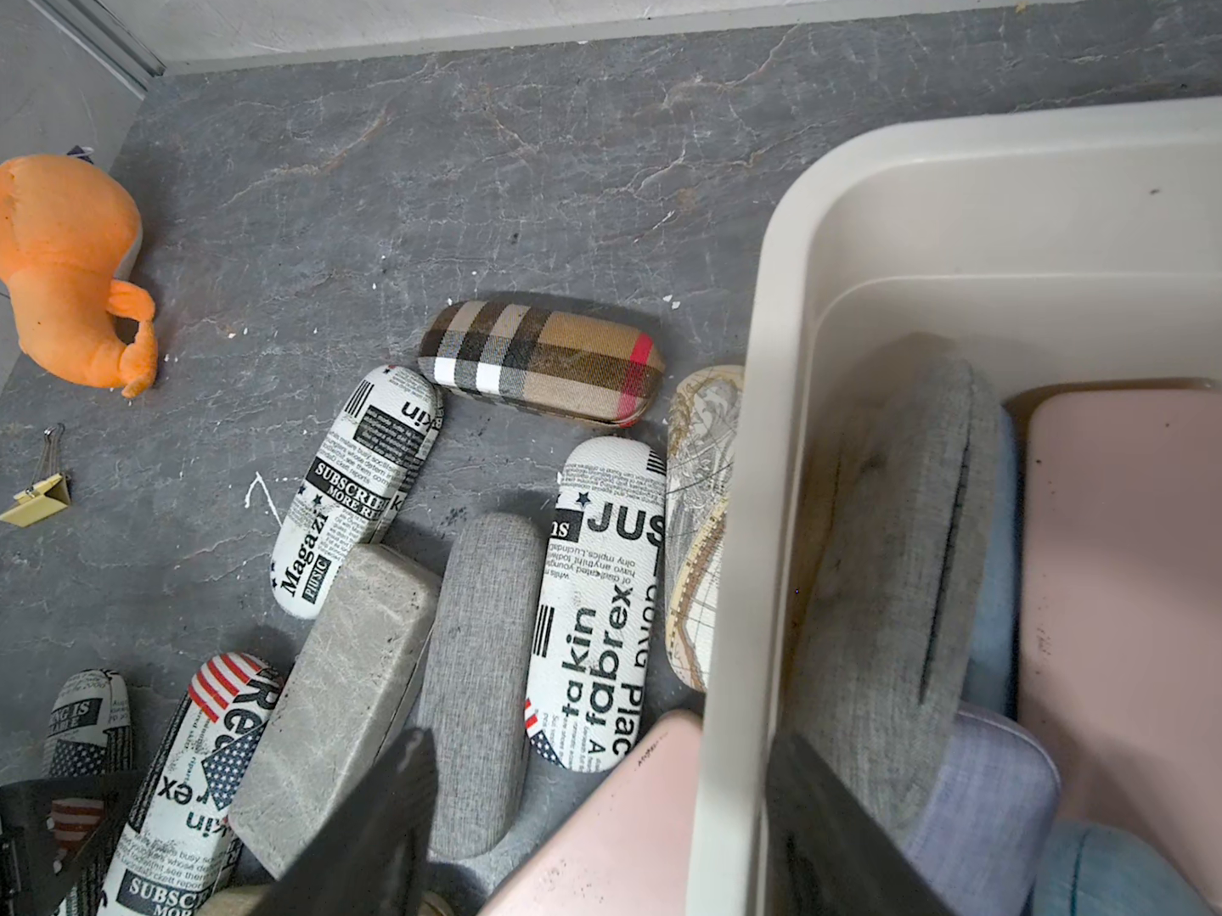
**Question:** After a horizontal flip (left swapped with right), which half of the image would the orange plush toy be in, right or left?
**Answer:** right

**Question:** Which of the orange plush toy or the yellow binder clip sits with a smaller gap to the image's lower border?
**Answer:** the yellow binder clip

